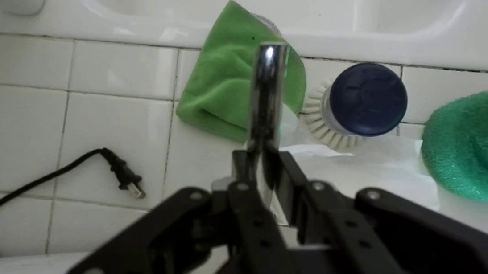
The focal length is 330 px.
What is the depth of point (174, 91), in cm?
33.8
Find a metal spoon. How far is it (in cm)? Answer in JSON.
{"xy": [268, 91], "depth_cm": 16.9}
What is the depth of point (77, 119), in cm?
34.1
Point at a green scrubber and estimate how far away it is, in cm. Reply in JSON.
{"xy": [459, 147], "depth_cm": 28.1}
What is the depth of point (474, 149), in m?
0.28
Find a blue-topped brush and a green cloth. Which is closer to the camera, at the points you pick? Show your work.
Blue-topped brush: at (367, 99), depth ~ 25.1 cm
Green cloth: at (225, 87), depth ~ 31.3 cm
Depths: 25.1 < 31.3
Answer: blue-topped brush
